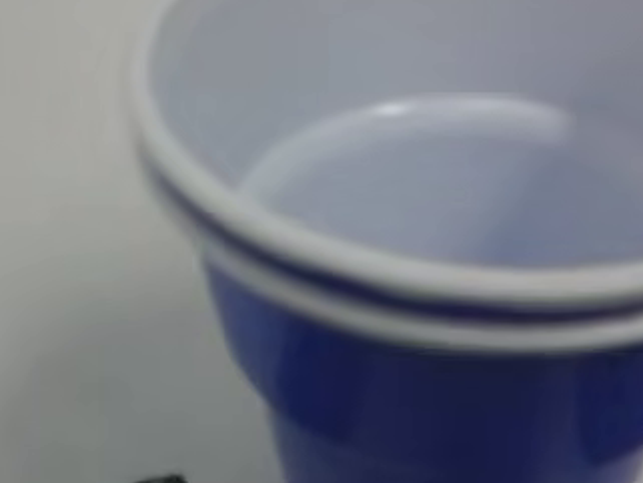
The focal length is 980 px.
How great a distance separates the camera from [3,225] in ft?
0.714

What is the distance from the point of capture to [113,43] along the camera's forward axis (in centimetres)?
27.4

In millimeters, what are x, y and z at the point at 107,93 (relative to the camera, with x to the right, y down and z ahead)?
(-53, -37, 255)

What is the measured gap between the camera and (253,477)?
0.165m

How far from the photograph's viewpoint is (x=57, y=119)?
0.811 feet

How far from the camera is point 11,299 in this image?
20.0 centimetres

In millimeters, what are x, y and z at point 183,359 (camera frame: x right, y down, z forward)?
(-26, 22, 186)

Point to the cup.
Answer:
(457,481)

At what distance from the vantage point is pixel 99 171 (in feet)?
0.757

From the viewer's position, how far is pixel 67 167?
0.763 feet

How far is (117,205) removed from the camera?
0.221 meters
